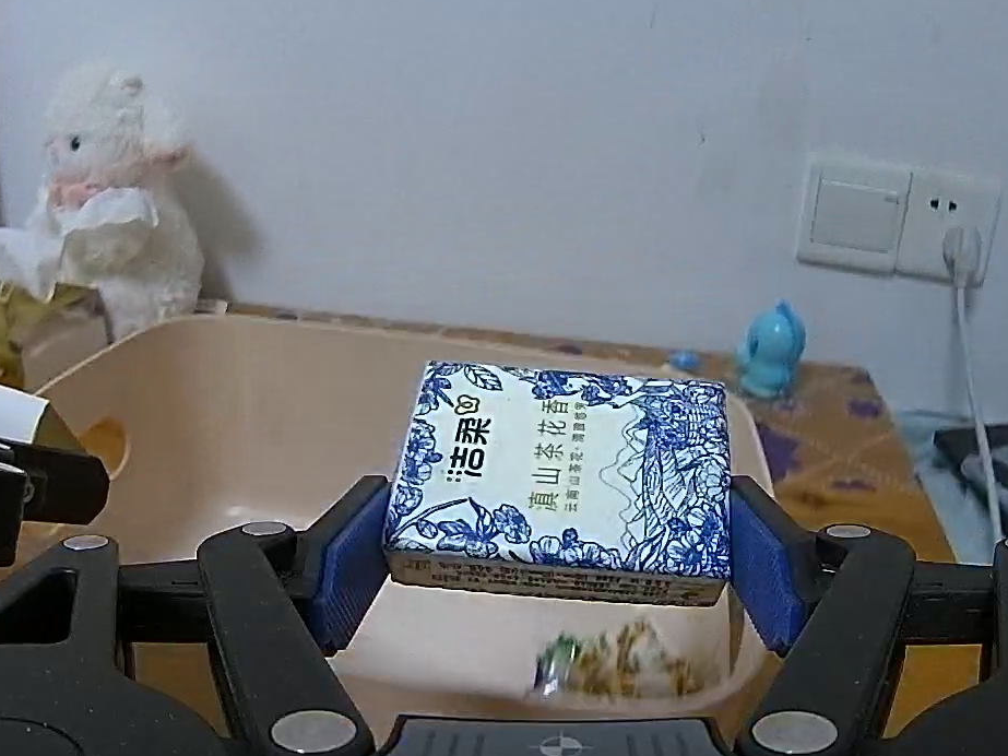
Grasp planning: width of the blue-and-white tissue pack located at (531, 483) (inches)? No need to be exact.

2 in

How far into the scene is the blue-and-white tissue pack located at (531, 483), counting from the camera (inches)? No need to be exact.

5 in

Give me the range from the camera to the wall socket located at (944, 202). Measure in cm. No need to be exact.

62 cm

